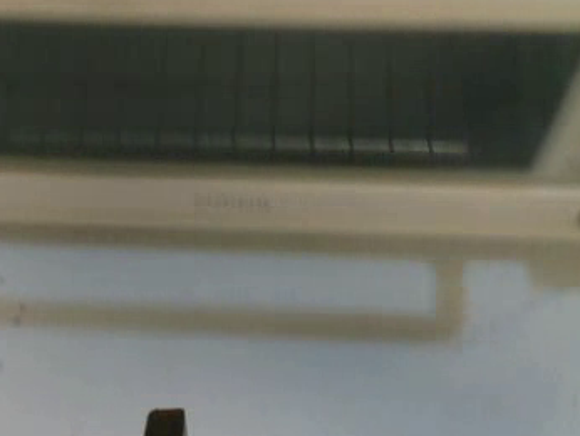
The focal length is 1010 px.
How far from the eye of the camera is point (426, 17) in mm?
374

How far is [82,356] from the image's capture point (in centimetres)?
59.6

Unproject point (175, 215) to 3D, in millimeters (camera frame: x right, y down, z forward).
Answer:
(-70, -2, 614)

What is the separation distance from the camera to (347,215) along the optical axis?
0.606m

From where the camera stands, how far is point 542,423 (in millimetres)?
575

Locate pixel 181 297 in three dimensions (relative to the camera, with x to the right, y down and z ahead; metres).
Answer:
(-0.067, 0.049, 0.623)

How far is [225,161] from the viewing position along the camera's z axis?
584 mm

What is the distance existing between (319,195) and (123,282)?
0.139m

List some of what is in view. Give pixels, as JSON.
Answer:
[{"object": "oven", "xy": [240, 91]}]

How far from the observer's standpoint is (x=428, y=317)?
0.615 metres

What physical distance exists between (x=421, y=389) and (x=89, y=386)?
0.192 m

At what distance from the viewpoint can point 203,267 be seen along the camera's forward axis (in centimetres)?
63.7

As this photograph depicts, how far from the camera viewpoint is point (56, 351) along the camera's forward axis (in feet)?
1.962

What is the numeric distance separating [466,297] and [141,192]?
0.683 feet

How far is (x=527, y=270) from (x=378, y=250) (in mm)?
92
